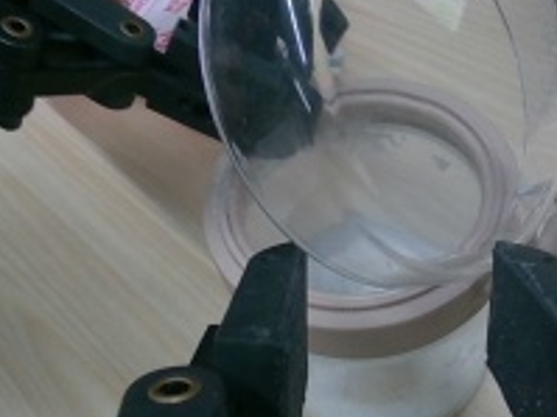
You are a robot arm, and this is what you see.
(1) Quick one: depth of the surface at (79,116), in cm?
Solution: 33.9 cm.
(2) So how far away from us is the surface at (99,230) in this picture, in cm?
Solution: 28.7 cm.
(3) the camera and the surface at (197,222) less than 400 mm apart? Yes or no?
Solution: Yes.
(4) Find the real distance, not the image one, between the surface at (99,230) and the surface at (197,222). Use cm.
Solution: 4.6 cm.
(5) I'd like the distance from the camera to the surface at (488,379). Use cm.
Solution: 20.7 cm.
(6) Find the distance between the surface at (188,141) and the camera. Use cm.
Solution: 31.1 cm.
